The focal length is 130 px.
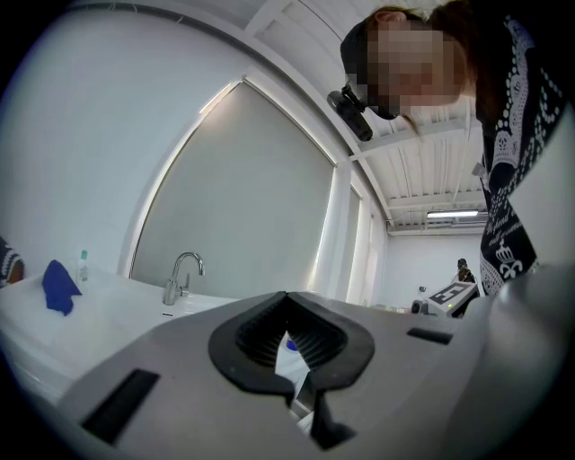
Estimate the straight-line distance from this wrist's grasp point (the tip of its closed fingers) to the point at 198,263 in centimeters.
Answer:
51.2

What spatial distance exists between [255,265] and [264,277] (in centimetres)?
13.5

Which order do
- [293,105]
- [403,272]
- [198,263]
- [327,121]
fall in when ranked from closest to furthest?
[198,263]
[293,105]
[327,121]
[403,272]

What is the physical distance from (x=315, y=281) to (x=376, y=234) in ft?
7.412

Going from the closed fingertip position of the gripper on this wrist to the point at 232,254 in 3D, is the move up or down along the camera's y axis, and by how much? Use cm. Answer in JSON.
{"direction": "down", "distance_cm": 12.9}

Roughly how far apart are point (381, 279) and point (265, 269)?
3.261 metres

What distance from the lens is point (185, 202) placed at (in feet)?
2.298

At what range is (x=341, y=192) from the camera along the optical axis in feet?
5.461

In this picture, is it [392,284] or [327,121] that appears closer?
[327,121]

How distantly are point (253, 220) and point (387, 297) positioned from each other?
408.4cm

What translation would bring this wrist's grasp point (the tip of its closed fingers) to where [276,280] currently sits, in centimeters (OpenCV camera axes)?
(-8.3, 40.2, 101.8)

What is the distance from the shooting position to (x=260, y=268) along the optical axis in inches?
40.46

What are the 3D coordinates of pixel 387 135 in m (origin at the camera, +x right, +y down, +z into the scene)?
(1.427, -1.296, 1.398)

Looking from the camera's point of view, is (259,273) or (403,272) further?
(403,272)

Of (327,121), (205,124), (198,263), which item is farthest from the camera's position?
(327,121)

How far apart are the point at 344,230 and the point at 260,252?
1114mm

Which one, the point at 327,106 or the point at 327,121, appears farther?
the point at 327,121

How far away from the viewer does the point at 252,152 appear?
100.1cm

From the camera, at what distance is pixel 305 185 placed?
4.650 ft

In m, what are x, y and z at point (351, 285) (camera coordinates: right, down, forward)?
(1.108, 0.950, 2.026)

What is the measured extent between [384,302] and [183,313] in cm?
434.0

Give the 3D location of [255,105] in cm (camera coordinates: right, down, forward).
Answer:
(-27.9, -117.0, 101.7)

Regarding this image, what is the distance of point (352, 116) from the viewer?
0.162 meters

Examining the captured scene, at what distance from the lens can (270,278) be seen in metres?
1.090

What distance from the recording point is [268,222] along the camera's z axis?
3.579 ft

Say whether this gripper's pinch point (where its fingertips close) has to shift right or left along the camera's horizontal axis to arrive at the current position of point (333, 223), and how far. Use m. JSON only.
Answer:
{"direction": "right", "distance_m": 0.580}

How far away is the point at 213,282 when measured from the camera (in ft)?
2.583
